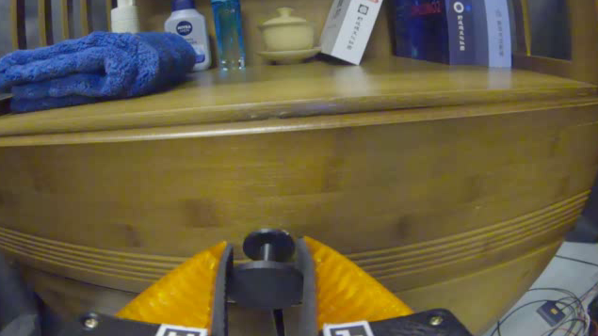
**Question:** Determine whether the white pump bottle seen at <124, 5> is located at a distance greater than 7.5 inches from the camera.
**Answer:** Yes

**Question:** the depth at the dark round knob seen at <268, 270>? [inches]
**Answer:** 4.8 inches

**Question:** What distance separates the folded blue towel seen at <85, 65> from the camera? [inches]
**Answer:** 7.1 inches

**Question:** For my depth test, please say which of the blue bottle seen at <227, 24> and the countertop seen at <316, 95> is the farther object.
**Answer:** The blue bottle

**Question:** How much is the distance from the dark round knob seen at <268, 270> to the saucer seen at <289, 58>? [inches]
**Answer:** 12.5 inches

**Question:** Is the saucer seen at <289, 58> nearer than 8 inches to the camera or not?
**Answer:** No

